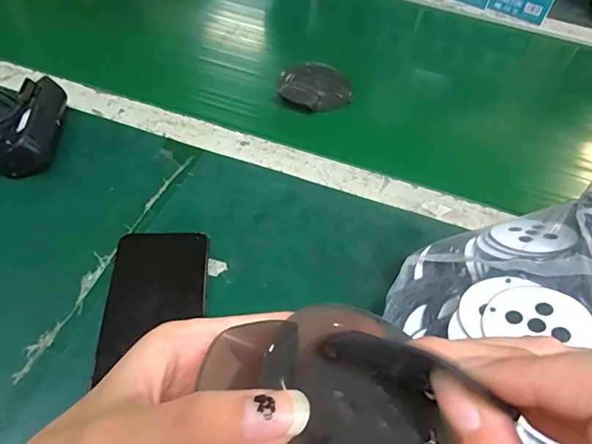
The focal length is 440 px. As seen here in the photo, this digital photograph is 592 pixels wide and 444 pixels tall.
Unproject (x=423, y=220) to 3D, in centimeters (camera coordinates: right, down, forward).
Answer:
(11.9, -0.2, 41.7)

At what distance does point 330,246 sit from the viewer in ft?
1.295

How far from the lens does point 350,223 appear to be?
414mm

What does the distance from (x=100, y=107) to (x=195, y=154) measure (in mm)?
126

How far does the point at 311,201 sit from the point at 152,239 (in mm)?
149

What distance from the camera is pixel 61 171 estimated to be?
1.374 feet

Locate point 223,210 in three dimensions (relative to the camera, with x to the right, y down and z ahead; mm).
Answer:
(-66, -10, 404)

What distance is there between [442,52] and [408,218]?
0.472 m

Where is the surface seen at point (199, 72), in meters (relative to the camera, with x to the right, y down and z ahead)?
(-0.219, -0.341, 1.012)

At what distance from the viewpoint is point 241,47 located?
0.980 metres

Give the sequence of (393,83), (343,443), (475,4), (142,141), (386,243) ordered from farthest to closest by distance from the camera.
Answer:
(393,83)
(475,4)
(142,141)
(386,243)
(343,443)

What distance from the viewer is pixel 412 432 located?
0.150 meters

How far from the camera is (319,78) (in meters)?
0.539

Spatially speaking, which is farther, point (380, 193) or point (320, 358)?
point (380, 193)

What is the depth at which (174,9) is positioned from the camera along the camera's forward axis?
942 millimetres

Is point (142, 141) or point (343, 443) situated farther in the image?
point (142, 141)

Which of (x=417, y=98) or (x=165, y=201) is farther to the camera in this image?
(x=417, y=98)

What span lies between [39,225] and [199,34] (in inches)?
29.01

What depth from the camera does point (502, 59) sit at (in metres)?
0.734

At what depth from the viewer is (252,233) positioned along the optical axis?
39.2cm

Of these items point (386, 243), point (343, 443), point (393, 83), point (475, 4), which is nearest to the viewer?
point (343, 443)

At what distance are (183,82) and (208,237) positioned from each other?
0.757 metres

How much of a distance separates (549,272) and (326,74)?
13.78 inches
